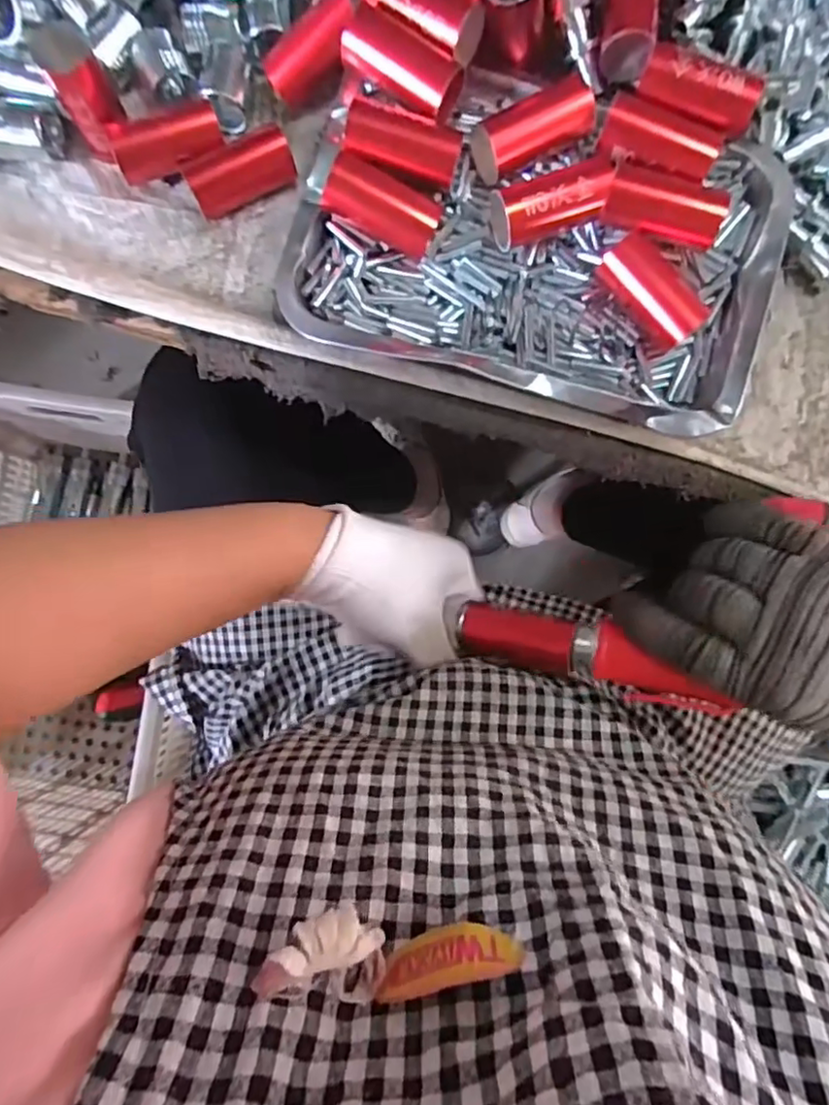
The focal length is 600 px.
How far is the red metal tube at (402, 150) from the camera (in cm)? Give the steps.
Endpoints: (345, 120), (457, 164)
Real size ≈ 6.5 cm
Apparent size = √((457 - 345)² + (164 - 120)²) = 120 px
Depth = focal length · real size / apparent size = 600 · 6.5 / 120 = 32.5 cm
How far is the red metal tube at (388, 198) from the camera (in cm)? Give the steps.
Endpoints: (328, 175), (433, 237)
Real size ≈ 6.6 cm
Apparent size = √((433 - 328)² + (237 - 175)²) = 122 px
Depth = focal length · real size / apparent size = 600 · 6.6 / 122 = 32.5 cm
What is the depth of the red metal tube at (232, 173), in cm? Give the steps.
Endpoints: (193, 194), (290, 149)
Real size ≈ 6.1 cm
Apparent size = √((290 - 193)² + (194 - 149)²) = 107 px
Depth = focal length · real size / apparent size = 600 · 6.1 / 107 = 34.2 cm
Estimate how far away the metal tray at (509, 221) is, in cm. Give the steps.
Endpoints: (287, 237), (789, 237)
Real size ≈ 27.1 cm
Apparent size = 789 - 287 = 502 px
Depth = focal length · real size / apparent size = 600 · 27.1 / 502 = 32.4 cm
